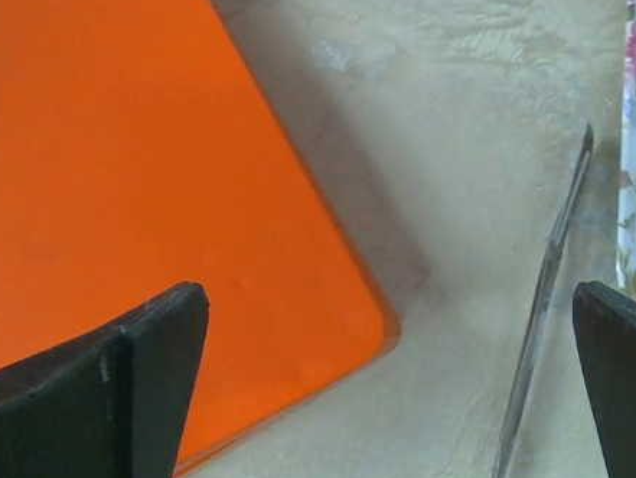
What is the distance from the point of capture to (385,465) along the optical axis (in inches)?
11.30

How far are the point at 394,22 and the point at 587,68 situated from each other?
0.317ft

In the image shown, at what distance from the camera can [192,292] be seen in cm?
14.4

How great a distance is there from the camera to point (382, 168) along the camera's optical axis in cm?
30.2

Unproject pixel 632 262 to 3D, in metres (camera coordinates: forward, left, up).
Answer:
(0.255, -0.135, -0.010)

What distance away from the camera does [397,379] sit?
289mm

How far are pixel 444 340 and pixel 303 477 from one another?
0.307 ft

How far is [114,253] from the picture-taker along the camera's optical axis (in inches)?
9.06

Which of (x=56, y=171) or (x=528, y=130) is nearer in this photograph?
(x=56, y=171)

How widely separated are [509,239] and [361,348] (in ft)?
0.305

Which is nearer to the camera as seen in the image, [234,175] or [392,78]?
[234,175]

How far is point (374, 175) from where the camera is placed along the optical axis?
0.303 metres

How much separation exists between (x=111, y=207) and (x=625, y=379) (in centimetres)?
18.4

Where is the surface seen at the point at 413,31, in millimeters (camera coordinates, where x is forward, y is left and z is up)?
(304, -47, 102)

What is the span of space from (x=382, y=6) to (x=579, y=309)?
21.7cm

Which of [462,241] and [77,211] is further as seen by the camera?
[462,241]

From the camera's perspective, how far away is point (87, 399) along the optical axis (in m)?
0.097

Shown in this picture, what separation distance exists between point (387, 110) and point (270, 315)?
0.415 feet

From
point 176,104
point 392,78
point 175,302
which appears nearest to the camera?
point 175,302

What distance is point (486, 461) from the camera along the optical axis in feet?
0.892

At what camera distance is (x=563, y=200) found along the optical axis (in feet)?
0.890

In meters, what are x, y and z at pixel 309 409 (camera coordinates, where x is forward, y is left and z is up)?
(0.302, 0.003, -0.081)

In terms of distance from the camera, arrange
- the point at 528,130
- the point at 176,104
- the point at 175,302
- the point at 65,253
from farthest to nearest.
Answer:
1. the point at 528,130
2. the point at 176,104
3. the point at 65,253
4. the point at 175,302
